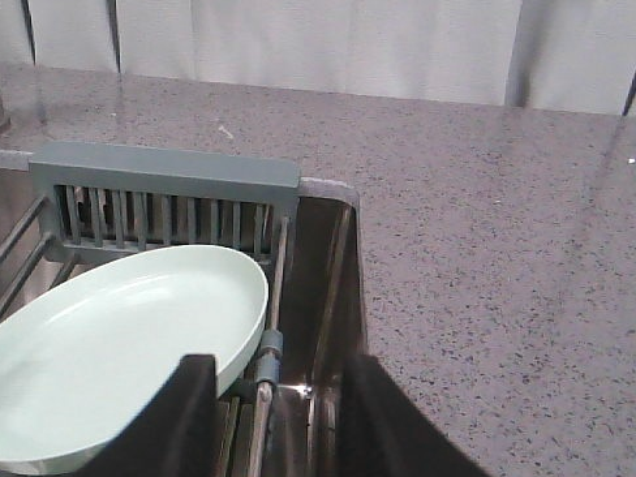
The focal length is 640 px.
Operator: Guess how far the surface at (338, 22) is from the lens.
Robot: 597 mm.
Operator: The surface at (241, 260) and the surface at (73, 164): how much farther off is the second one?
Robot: 61 mm.
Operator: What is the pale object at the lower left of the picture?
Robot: a plate
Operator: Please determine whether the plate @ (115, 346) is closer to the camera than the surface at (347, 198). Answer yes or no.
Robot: Yes.
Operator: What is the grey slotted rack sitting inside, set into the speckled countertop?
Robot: a metal sink
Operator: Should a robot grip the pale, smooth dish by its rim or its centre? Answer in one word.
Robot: Rim
